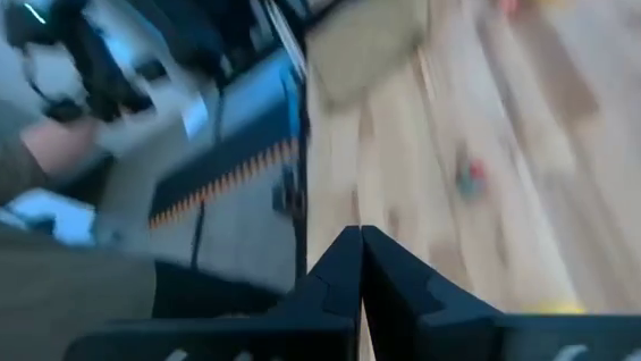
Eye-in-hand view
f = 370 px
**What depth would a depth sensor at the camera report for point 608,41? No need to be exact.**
about 0.40 meters

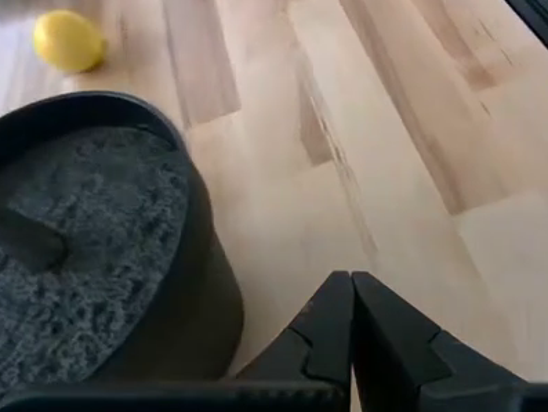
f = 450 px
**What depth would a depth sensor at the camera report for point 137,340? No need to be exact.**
about 0.12 meters

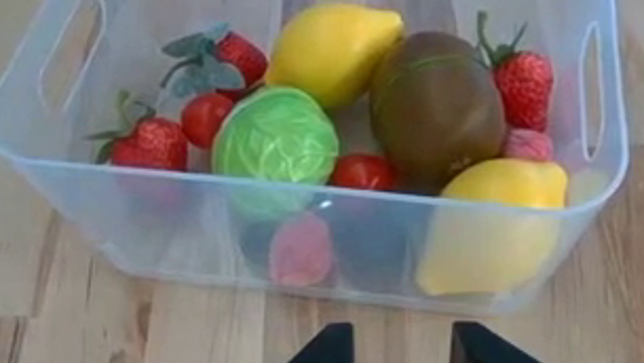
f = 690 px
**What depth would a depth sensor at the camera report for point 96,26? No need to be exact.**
about 0.36 meters

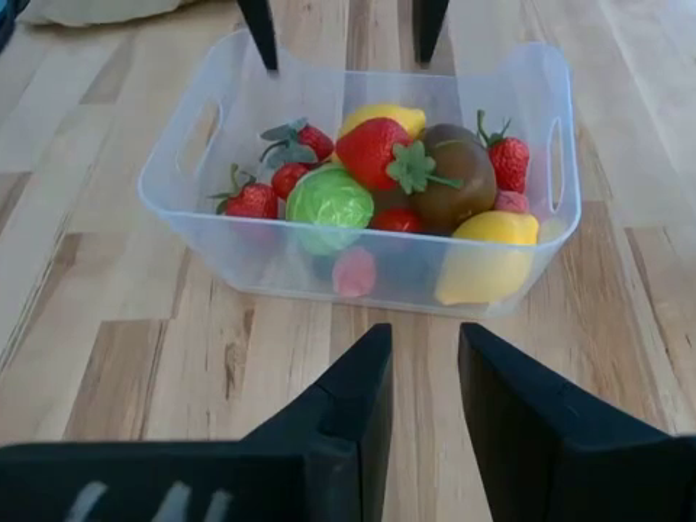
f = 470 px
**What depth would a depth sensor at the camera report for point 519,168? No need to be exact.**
about 0.27 meters

